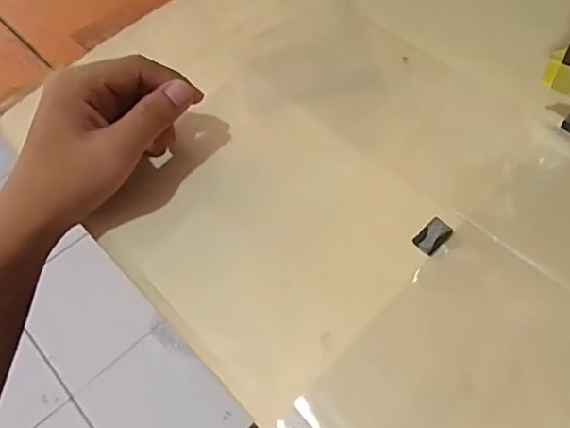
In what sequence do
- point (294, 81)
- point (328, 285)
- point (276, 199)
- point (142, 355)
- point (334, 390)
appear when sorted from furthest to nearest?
point (142, 355)
point (294, 81)
point (276, 199)
point (328, 285)
point (334, 390)

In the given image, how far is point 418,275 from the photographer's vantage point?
0.310 m

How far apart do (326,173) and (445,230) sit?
86 millimetres

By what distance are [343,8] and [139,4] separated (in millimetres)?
184

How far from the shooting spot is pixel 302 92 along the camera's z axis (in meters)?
0.394

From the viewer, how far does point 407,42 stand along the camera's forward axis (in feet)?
1.355

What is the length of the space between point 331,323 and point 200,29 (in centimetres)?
26.7

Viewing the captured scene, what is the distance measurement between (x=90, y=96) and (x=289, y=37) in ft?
0.568

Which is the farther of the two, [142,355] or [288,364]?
[142,355]

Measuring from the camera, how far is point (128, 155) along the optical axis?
12.51 inches

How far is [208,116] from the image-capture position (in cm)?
38.8

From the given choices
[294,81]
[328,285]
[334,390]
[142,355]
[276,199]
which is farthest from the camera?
[142,355]

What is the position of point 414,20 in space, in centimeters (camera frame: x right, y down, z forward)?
(10.5, -15.7, 42.6)

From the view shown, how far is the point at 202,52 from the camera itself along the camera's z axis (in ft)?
1.381

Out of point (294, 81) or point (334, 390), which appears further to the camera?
point (294, 81)

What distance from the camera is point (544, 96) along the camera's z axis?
0.372 meters

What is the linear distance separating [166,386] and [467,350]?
3.360ft

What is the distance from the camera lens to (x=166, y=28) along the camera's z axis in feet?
1.450

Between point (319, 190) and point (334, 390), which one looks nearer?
point (334, 390)

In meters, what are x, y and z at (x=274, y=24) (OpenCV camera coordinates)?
(-0.009, -0.154, 0.435)

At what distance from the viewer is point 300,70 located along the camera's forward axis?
0.406 metres

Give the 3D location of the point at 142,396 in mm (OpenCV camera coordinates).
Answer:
(-296, 381, 1201)

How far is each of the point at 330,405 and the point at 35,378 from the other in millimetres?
1077
